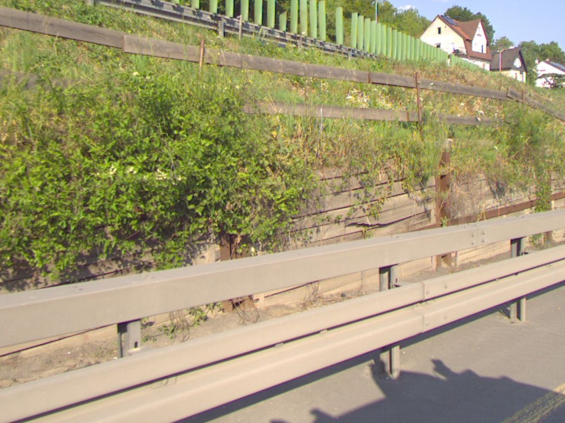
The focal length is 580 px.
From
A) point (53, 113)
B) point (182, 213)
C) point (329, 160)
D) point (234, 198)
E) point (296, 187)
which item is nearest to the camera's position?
point (53, 113)

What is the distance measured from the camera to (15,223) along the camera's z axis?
11.8 ft

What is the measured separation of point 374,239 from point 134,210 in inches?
132

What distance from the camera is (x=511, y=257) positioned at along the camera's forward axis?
29.7 feet

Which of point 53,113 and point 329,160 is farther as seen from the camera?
point 329,160

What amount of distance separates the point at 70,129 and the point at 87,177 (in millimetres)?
442

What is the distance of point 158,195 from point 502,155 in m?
6.68

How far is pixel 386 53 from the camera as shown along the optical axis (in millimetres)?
23106

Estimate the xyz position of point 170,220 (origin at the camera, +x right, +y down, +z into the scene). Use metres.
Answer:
(-0.84, 0.07, 4.39)

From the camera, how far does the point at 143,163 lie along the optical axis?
13.3 feet

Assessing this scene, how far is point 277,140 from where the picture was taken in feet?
19.5

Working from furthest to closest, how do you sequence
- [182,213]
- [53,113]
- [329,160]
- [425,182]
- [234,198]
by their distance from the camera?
1. [425,182]
2. [329,160]
3. [234,198]
4. [182,213]
5. [53,113]

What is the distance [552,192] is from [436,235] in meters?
3.03

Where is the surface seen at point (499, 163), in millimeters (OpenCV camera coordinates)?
(3264, -703, 9026)

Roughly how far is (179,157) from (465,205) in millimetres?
4937

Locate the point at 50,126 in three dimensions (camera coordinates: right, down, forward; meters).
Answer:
(-1.70, -0.60, 4.16)

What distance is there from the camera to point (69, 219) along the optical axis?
12.8 feet

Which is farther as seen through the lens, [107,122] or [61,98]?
[107,122]

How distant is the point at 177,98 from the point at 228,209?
106 cm

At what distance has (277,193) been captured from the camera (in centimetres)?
511

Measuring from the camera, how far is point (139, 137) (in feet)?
14.2

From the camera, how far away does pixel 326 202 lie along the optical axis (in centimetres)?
618

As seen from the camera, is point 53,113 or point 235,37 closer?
point 53,113
